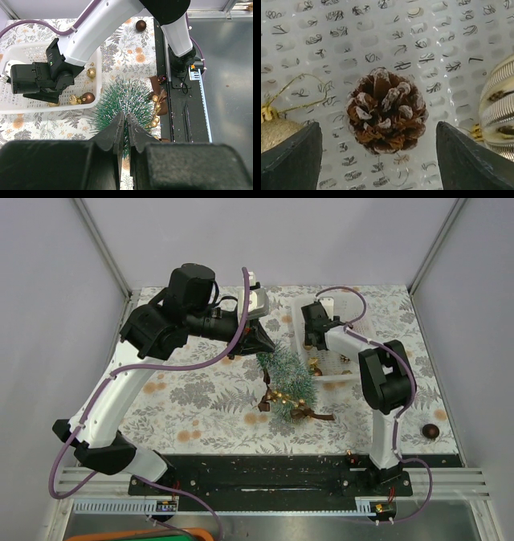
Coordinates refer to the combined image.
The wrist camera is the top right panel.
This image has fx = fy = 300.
how much distance between gripper fingers and the frosted pinecone near (x=386, y=111)
Give it in centimetres.
1.4
Fingertips to the small glitter ball near (x=269, y=138): how far (centimetres)?
5.2
